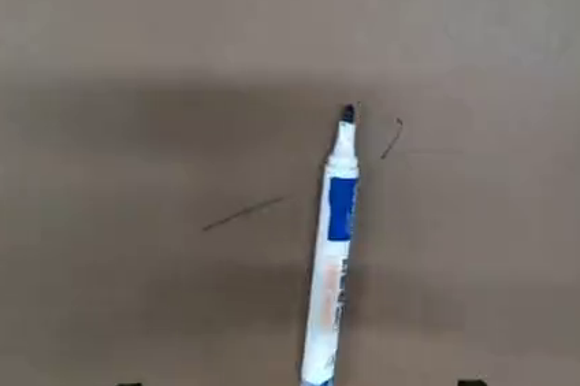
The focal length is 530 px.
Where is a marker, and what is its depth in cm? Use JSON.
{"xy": [341, 169], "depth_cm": 22.6}
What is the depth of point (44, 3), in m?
0.225
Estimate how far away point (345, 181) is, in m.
0.226
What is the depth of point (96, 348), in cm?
26.2
